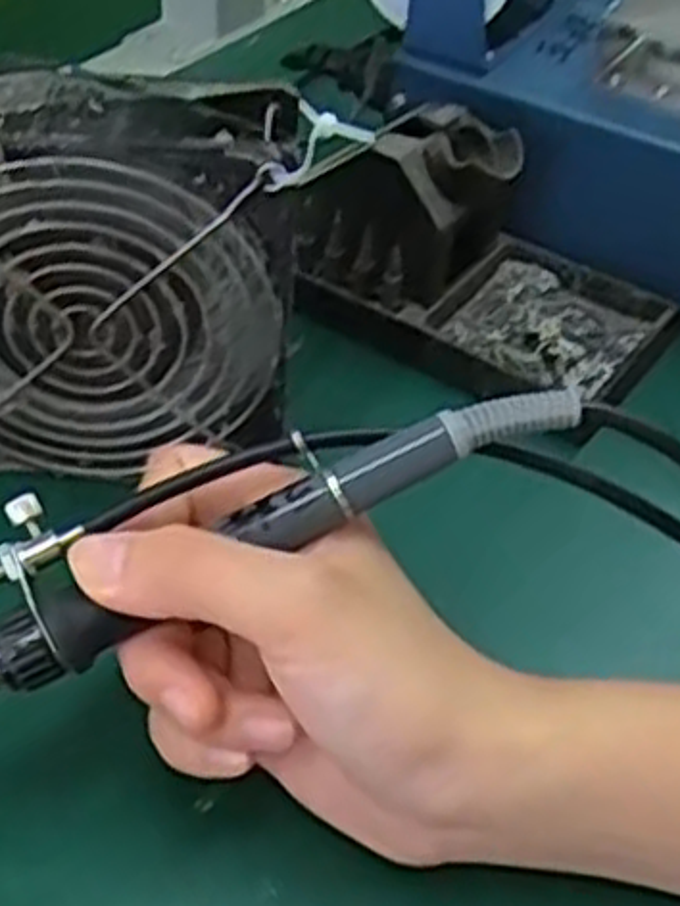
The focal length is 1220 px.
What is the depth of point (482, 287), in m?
0.401
